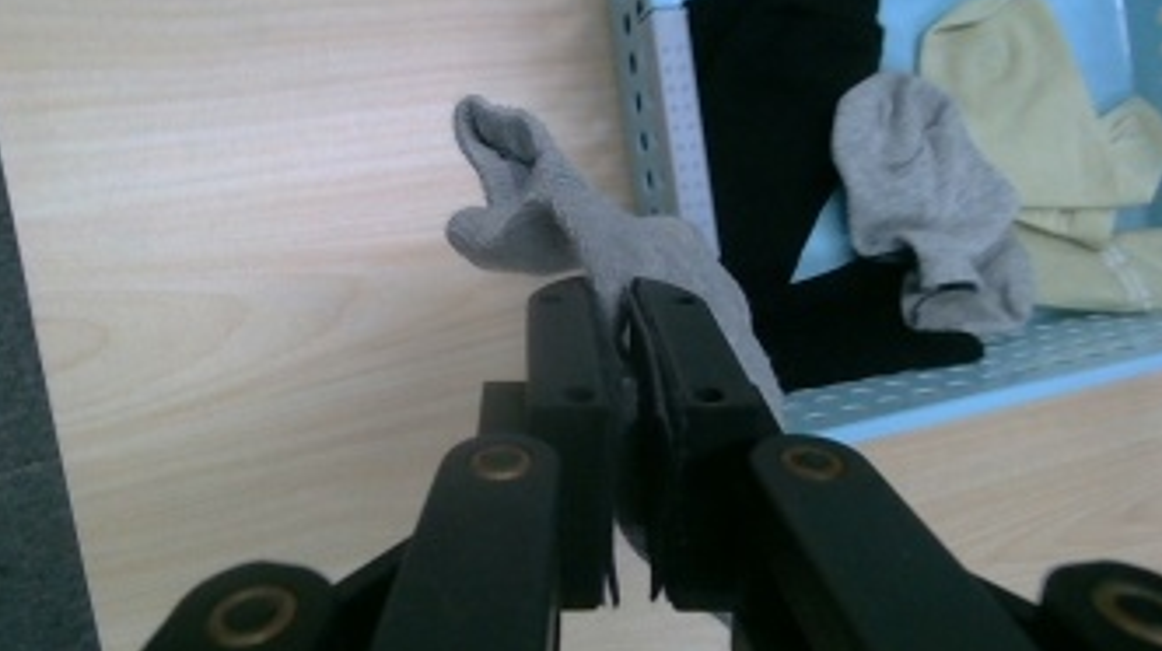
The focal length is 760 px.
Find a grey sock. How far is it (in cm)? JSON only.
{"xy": [929, 197], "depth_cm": 32.7}
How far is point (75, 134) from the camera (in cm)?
26.6
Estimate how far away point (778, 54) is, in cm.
30.7
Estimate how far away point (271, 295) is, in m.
0.283
